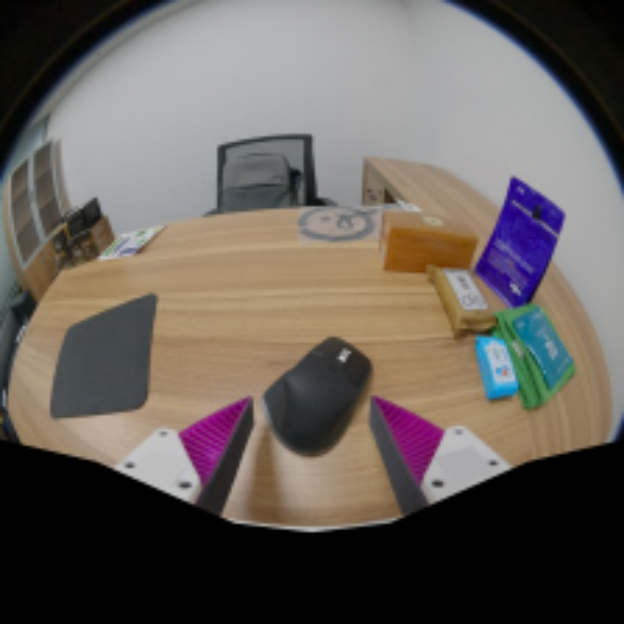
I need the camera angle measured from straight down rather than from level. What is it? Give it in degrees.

44 deg

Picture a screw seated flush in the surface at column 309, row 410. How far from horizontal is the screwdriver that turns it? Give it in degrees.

61 deg

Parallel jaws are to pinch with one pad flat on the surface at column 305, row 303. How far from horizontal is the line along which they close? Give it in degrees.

90 deg

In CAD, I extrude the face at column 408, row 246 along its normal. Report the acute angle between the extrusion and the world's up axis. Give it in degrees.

88 deg

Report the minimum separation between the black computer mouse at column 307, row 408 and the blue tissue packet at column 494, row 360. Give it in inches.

5.3 inches

